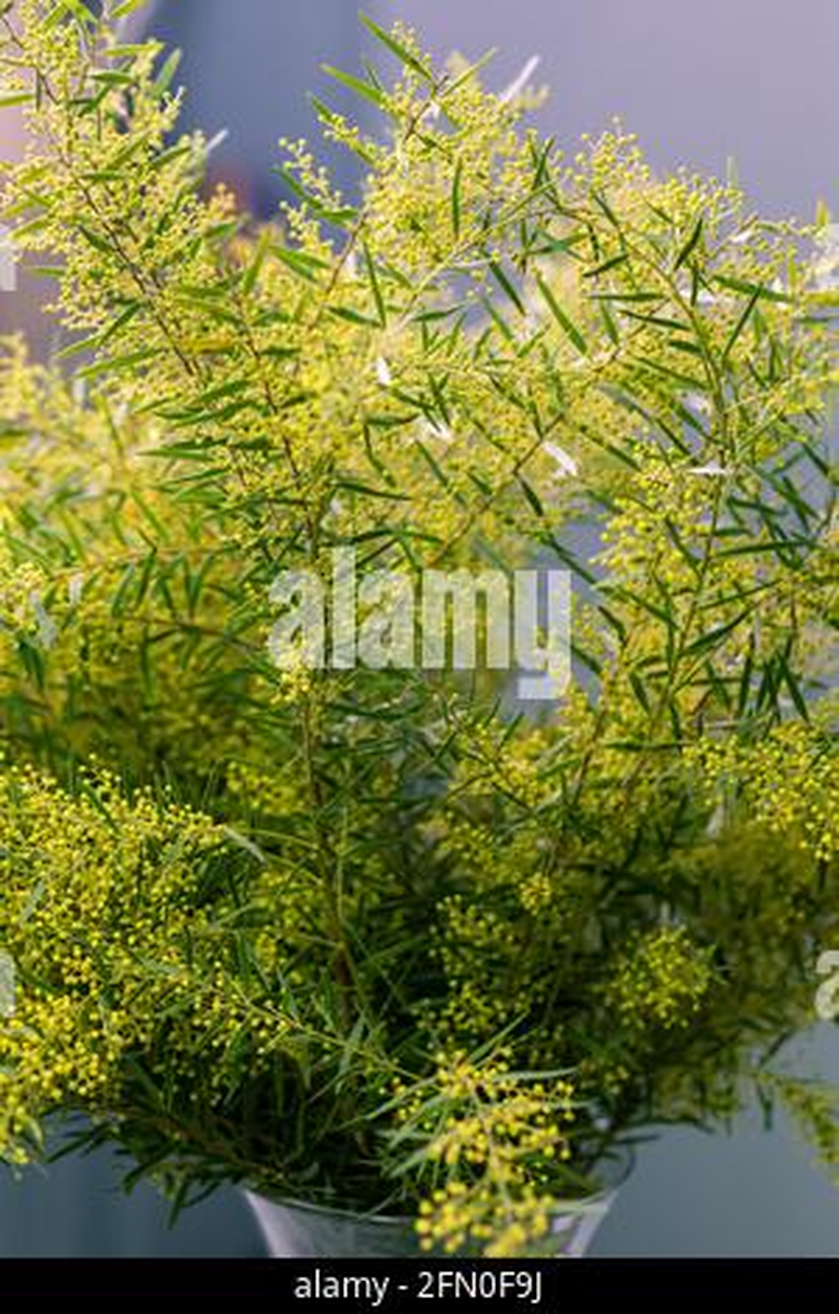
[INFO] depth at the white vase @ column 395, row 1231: 84 cm
